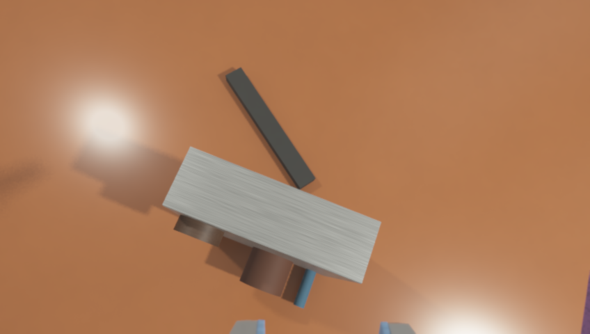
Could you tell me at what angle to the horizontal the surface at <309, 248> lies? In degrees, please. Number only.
0
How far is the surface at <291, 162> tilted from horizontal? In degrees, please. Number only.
0
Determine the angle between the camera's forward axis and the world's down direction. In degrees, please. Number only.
15
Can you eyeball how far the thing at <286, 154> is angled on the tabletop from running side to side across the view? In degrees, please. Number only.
57
